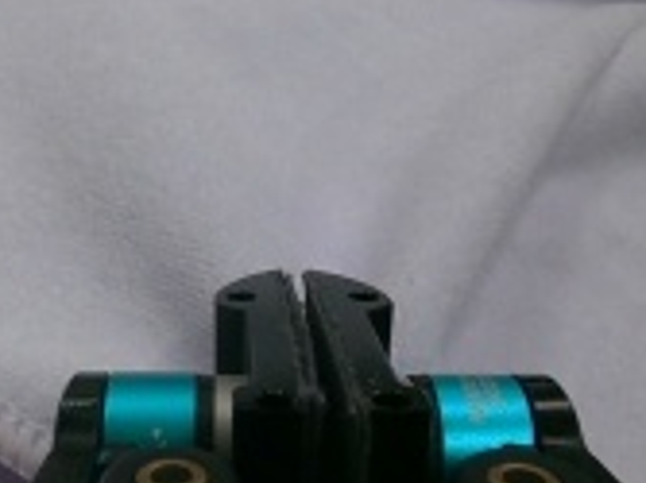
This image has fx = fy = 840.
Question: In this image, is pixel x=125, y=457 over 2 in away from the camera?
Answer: Yes

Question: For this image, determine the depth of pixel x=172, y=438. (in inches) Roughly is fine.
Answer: Approx. 3 in

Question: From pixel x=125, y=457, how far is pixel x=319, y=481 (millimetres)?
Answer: Approx. 21 mm

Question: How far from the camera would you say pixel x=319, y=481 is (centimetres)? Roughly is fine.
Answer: Approx. 8 cm

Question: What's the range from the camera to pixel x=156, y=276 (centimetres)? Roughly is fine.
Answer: Approx. 15 cm

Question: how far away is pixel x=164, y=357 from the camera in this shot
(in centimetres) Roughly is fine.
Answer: Approx. 13 cm

